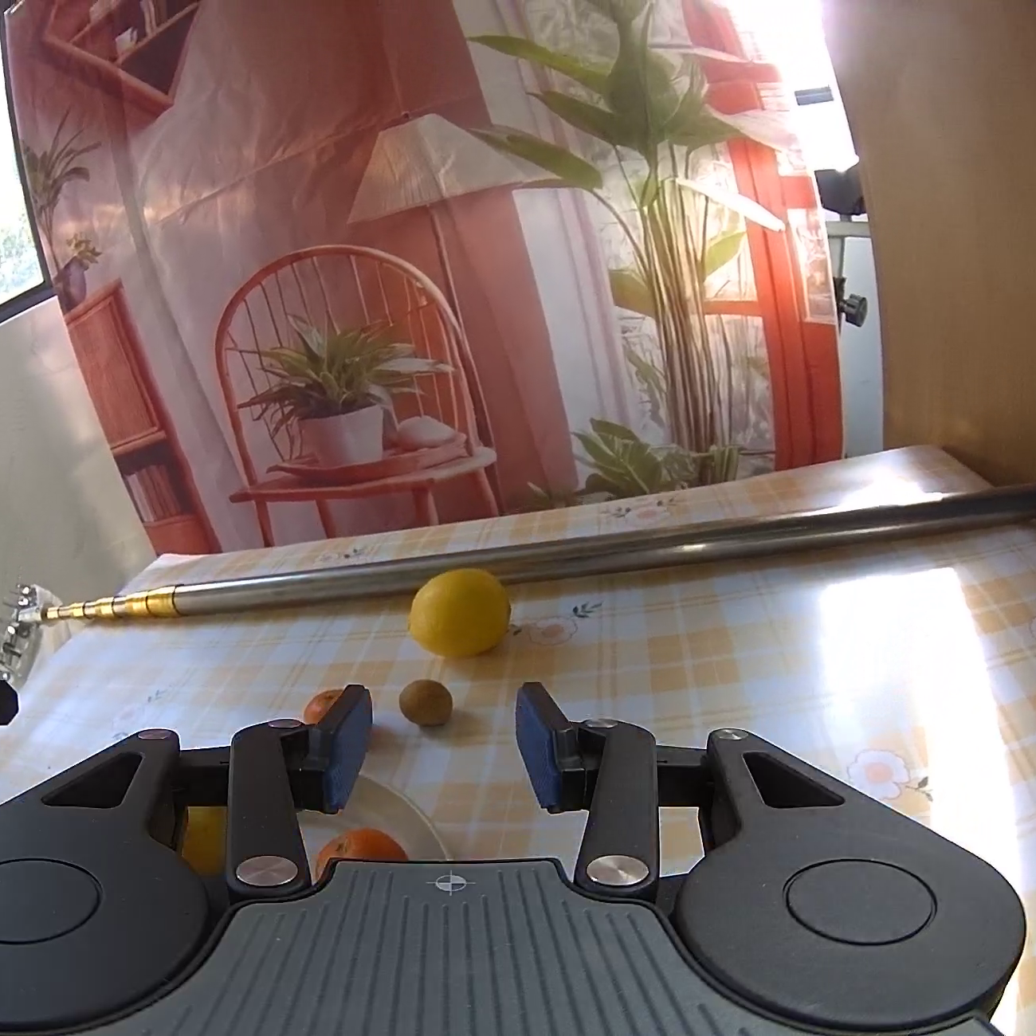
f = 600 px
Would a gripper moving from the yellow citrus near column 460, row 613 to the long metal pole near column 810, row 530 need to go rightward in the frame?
Yes
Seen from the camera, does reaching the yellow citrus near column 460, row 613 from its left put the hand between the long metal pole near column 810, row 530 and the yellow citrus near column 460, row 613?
No
